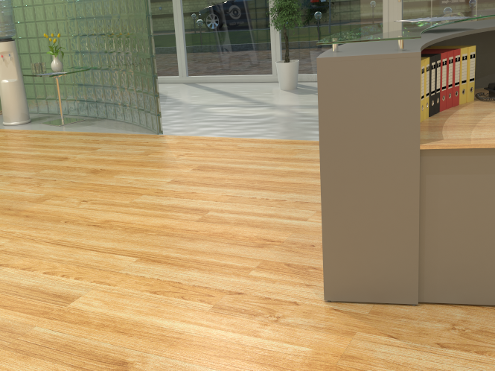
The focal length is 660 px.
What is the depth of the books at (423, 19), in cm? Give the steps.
Opposite edges: (403, 21), (438, 20)
Real size: about 18.1 cm
Size in pixels = sqrt((438 - 403)^2 + (21 - 20)^2) = 35 px
Distance = focal length * real size / size in pixels = 660 * 18.1 / 35 = 341.3 cm
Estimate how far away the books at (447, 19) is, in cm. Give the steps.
Opposite edges: (420, 20), (467, 17)
Real size: about 23.8 cm
Size in pixels = sqrt((467 - 420)^2 + (20 - 17)^2) = 47 px
Distance = focal length * real size / size in pixels = 660 * 23.8 / 47 = 334.2 cm
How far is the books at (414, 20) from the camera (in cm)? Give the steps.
Opposite edges: (395, 21), (437, 19)
Real size: about 21.7 cm
Size in pixels = sqrt((437 - 395)^2 + (21 - 19)^2) = 42 px
Distance = focal length * real size / size in pixels = 660 * 21.7 / 42 = 341.0 cm
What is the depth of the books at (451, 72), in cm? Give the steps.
Opposite edges: (437, 47), (456, 106)
Real size: about 31.3 cm
Size in pixels = sqrt((456 - 437)^2 + (106 - 47)^2) = 62 px
Distance = focal length * real size / size in pixels = 660 * 31.3 / 62 = 333.2 cm
